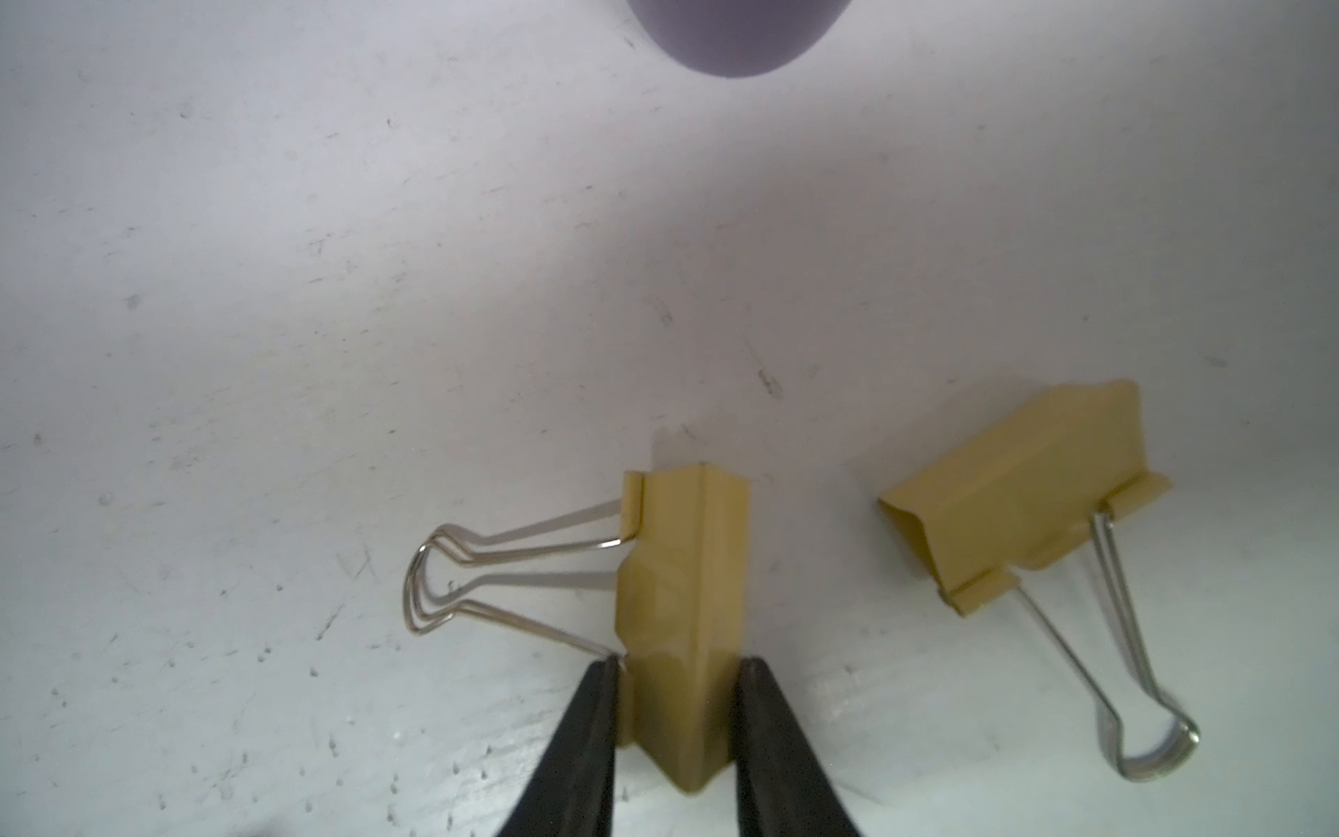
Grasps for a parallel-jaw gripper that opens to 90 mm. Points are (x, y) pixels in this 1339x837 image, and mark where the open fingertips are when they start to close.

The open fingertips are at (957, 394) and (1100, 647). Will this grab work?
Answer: Yes

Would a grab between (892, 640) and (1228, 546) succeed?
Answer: No

